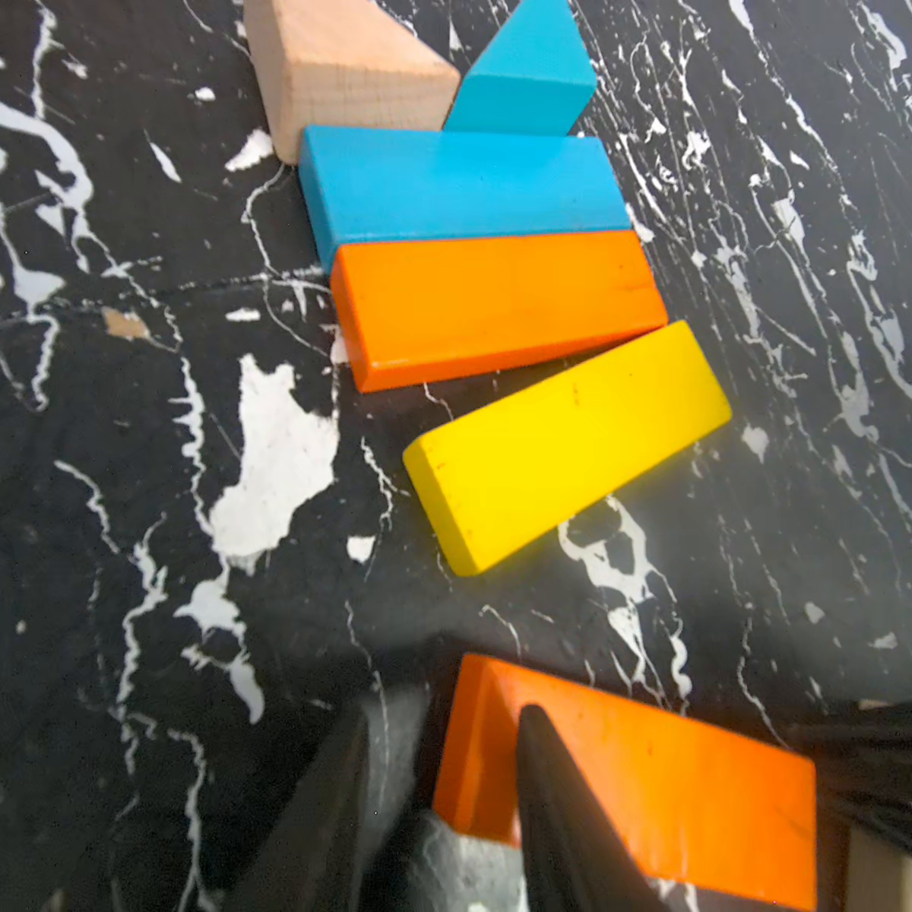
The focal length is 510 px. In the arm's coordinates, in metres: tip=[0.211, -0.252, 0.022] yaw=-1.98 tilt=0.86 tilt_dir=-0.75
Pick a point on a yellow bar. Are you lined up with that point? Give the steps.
Yellow bar: at (566, 446)
Going straight down, the gripper lands at: (444, 731)
Gap right in the image: about 0.029 m
Gap up in the image: about 0.055 m
Image right, in the arm's axes = (cos(yaw), sin(yaw)) = (cos(-1.98), sin(-1.98)) = (-0.398, -0.917)
Image up, in the arm's axes = (-sin(yaw), cos(yaw)) = (0.917, -0.398)
Move = gap right * image right + gap up * image up = 0.029 * (-0.398, -0.917) + 0.055 * (0.917, -0.398) = (0.039, -0.048) m
New position = tip + move = (0.211, -0.252) + (0.039, -0.048) = (0.250, -0.300) m
Distance to move = sqrt(0.039^2 + (-0.048)^2) = 0.062 m
Lined up (within 0.02 m)? 0.062 >= 0.02, so no
